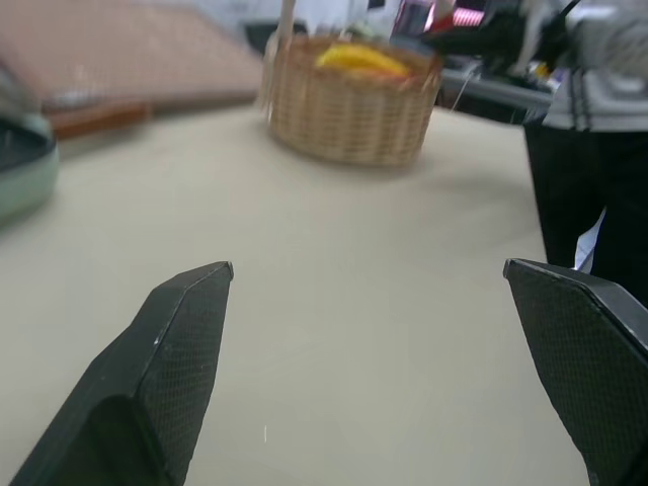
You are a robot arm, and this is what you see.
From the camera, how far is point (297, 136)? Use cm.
Looks like 44.5 cm.
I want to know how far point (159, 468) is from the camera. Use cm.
The depth is 6.1 cm.
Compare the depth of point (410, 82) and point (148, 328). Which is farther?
Point (410, 82) is the farther one.
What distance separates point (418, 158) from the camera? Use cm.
Maybe 47.9 cm.
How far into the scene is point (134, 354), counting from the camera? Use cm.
6.1 cm.
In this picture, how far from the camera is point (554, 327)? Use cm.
Somewhere near 8.0 cm.
